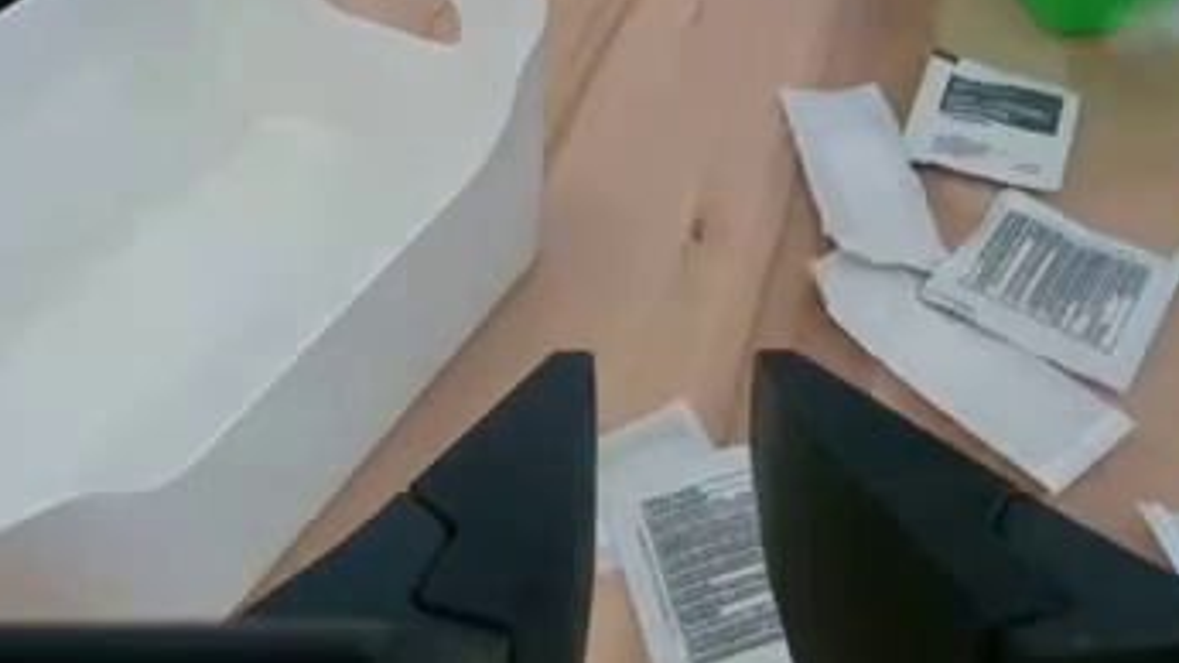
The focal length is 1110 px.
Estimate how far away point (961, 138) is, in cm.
36.2
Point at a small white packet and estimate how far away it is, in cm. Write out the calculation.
Pixel: (1054, 285)
Opposite edges: (967, 242), (1152, 330)
Apparent size = √((1152 − 967)² + (330 − 242)²) = 205 px
True size ≈ 5.5 cm
Depth = focal length × true size / apparent size = 1110 × 5.5 / 205 = 29.8 cm
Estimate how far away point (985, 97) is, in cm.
37.5
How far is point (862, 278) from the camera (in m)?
0.324
